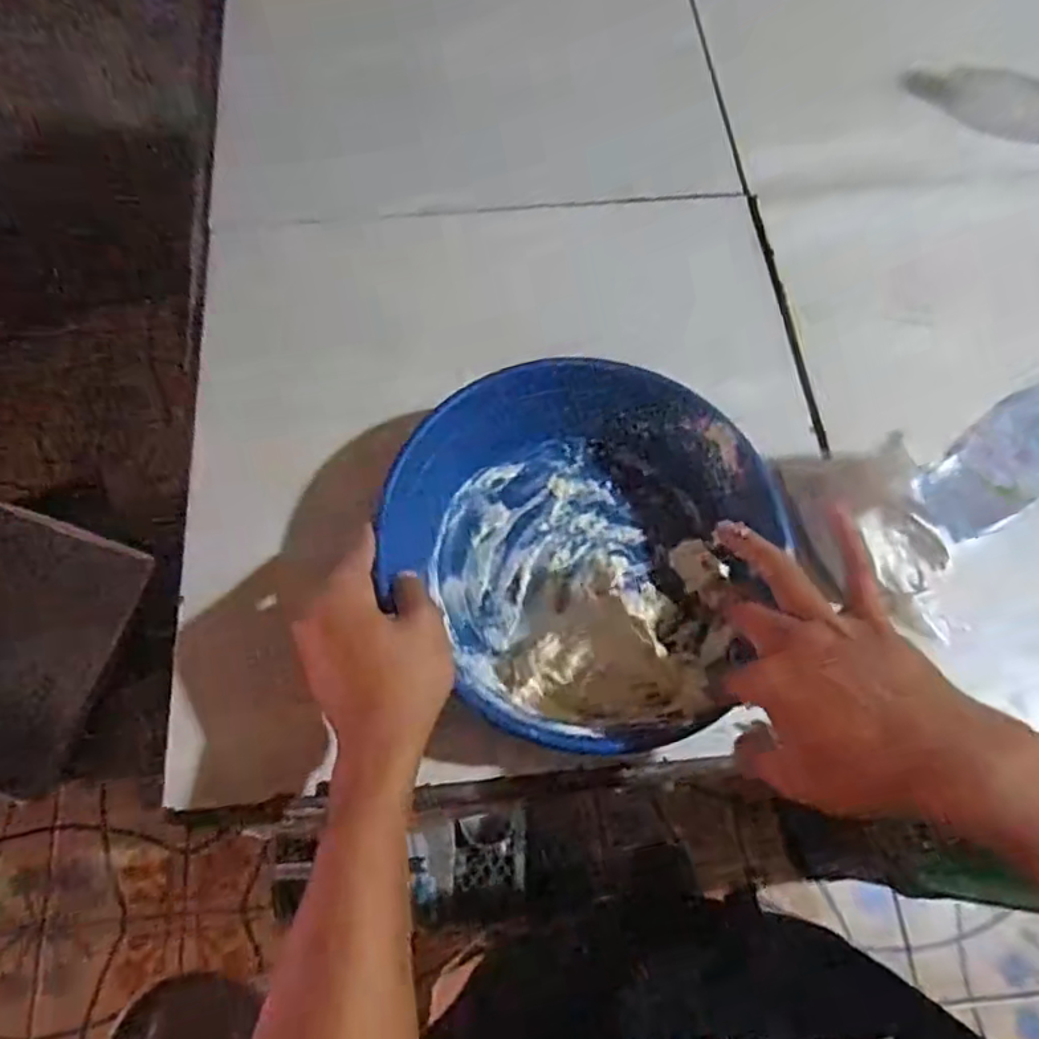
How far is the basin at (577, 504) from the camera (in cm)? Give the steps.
Edge pixels: (374, 544), (792, 544)
True size ≈ 28.2 cm
Size in pixels = 792 - 374 = 418 px
Focal length ≈ 750 px
Distance from the camera = focal length · true size / size in pixels = 750 · 28.2 / 418 = 50.6 cm
